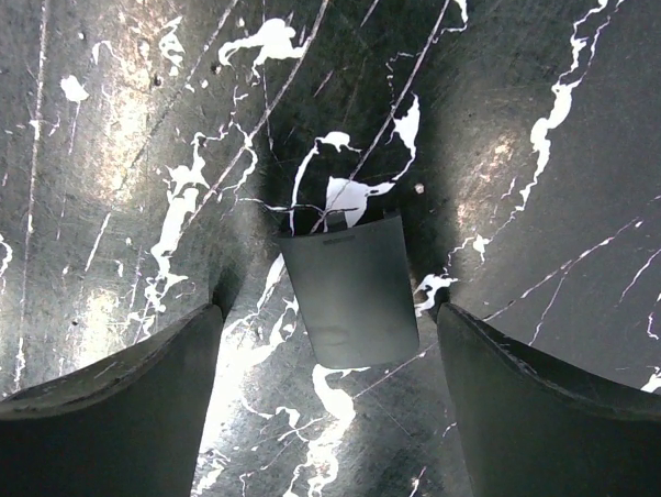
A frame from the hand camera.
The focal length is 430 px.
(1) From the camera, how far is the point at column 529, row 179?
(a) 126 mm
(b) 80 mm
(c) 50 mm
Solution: (a)
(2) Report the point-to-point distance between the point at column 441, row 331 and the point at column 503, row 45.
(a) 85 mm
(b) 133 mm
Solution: (a)
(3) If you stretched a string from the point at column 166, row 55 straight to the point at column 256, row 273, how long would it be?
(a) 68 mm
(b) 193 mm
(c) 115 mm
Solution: (a)
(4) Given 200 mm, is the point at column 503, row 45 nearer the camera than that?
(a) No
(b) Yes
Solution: (b)
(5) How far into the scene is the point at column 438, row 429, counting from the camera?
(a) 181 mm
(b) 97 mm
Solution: (a)
